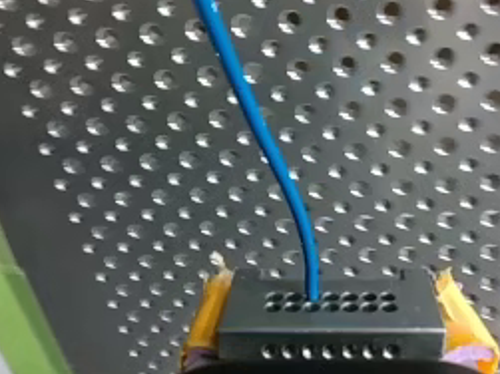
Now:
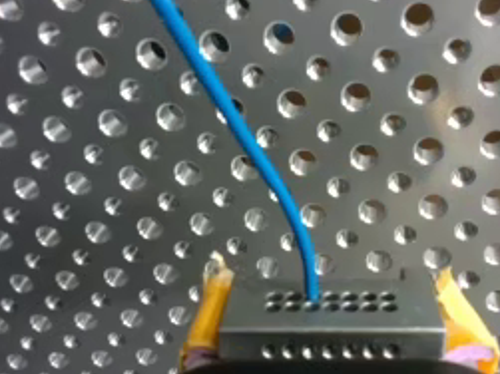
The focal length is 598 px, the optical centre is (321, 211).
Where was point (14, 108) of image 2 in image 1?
out of view
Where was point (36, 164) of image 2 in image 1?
[121, 17]
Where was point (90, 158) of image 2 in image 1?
[167, 12]
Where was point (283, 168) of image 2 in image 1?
[326, 23]
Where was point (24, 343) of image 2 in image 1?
[96, 184]
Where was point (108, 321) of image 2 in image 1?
[170, 163]
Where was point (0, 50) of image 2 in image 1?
out of view
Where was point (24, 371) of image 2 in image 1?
[94, 210]
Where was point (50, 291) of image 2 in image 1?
[123, 135]
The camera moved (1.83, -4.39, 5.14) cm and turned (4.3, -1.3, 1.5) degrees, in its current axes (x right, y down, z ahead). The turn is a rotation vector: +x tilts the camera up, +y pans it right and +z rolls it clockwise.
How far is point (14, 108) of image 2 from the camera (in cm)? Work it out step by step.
In image 1: out of view, so can't triangulate
Depth by eye: about 19.9 cm
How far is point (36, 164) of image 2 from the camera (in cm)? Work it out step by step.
In image 1: (121, 17)
Lens distortion: small
Without the rotation = (121, 17) rotated by (-4.3, 1.3, -1.5) degrees = (136, 72)
Disparity in x = 136 - 36 = 100 px
Pixels from centre = 136 - 321 = -185 px
Depth = (focal length * move right - pixels from centre * move ahead) / disparity = (598 * 1.83 - (-185) * 5.14) / 100 = (1094.34 - (-950.9)) / 100 = 2045.24 / 100 = 20.5 cm
